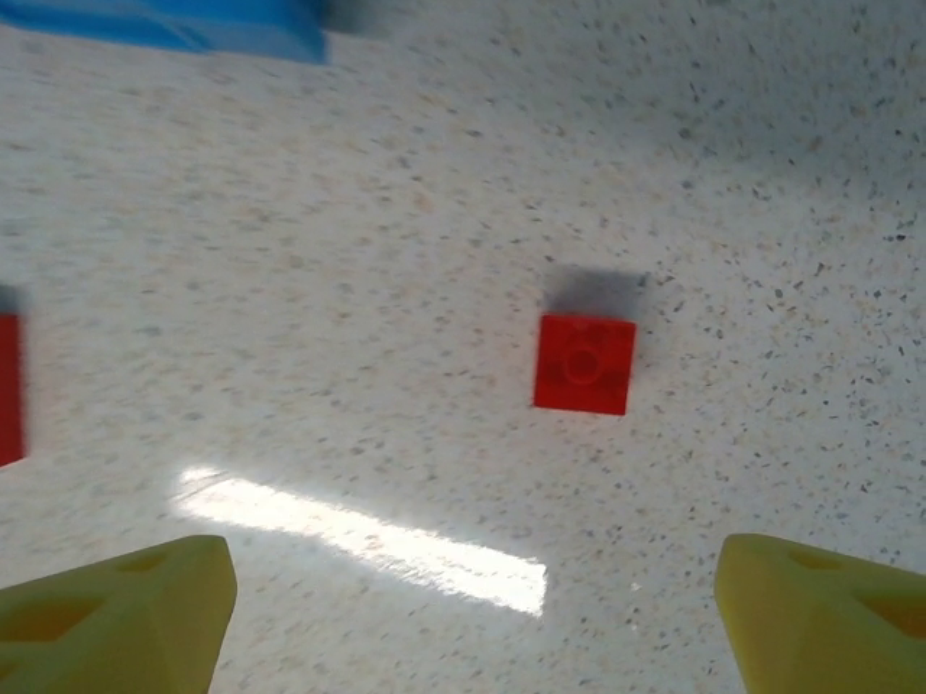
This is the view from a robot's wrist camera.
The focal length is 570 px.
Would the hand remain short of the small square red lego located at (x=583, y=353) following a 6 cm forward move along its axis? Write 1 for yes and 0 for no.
1
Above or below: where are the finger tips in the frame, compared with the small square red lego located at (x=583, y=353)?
below
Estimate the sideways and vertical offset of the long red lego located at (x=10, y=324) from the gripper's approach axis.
left 19.1 cm, then down 2.0 cm
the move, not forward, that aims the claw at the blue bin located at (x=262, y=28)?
left 5.8 cm, then up 8.4 cm
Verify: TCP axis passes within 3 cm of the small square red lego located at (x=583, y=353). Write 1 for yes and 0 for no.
0
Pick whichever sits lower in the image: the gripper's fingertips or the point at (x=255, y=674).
the point at (x=255, y=674)
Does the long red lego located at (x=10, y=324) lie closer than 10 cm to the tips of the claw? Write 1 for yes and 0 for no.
0
